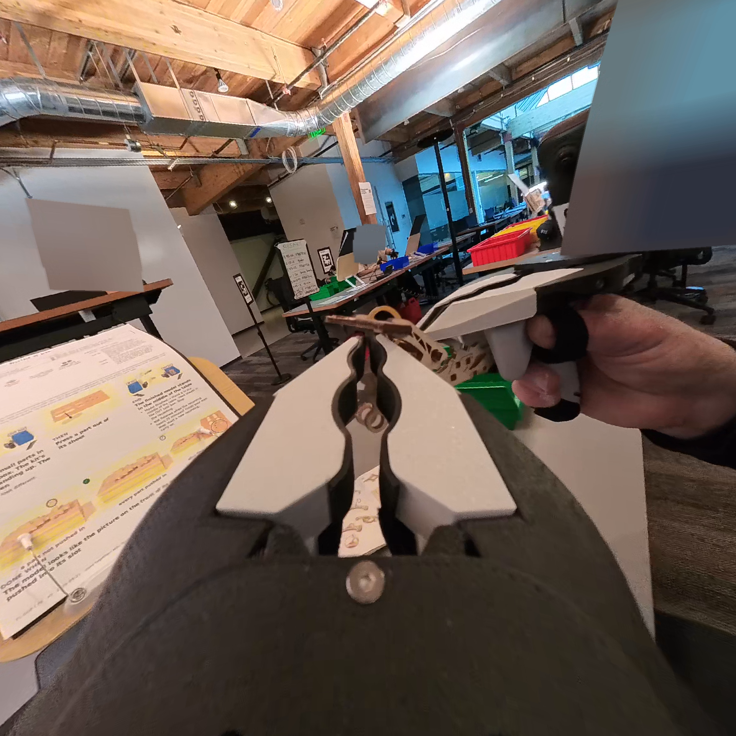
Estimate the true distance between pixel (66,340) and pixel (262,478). Approx. 182 centimeters
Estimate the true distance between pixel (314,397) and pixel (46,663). Approx. 70 centimeters
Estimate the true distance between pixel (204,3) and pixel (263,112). Approx. 90 centimeters
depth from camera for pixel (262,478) Approx. 7 centimeters
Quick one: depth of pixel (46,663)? Approx. 44 centimeters
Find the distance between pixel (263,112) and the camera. Approx. 357 centimeters
